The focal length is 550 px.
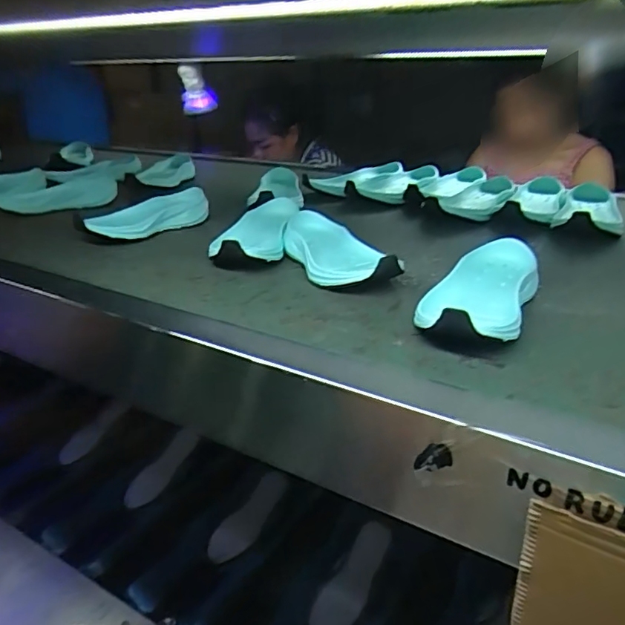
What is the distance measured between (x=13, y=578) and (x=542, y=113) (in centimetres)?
133.2

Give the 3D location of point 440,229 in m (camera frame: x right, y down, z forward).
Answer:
(0.174, -0.112, 0.741)

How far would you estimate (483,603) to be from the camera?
669mm

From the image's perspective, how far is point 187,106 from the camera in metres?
1.545

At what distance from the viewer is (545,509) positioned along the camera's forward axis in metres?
0.316

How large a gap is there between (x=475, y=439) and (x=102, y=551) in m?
0.703

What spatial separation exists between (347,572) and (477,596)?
0.168 m

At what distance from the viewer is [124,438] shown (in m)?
1.024

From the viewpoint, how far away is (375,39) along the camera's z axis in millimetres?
951

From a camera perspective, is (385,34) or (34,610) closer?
(34,610)

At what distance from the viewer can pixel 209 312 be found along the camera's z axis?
489 millimetres

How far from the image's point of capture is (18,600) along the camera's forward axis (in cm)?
70.0

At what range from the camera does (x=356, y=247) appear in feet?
1.948

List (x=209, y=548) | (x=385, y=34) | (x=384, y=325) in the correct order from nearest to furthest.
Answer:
(x=384, y=325) < (x=209, y=548) < (x=385, y=34)

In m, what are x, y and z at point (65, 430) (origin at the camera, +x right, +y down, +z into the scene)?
(-0.489, 0.233, 1.079)

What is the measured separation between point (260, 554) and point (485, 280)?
536mm

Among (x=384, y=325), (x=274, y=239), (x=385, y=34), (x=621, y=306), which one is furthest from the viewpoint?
(x=385, y=34)

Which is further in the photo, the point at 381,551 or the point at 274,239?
the point at 381,551

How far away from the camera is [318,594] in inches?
28.69

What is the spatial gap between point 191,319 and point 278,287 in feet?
0.377

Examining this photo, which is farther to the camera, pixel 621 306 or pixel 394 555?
pixel 394 555

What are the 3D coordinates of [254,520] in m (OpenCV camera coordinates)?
(-0.087, 0.315, 0.824)

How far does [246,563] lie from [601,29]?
1.122 metres
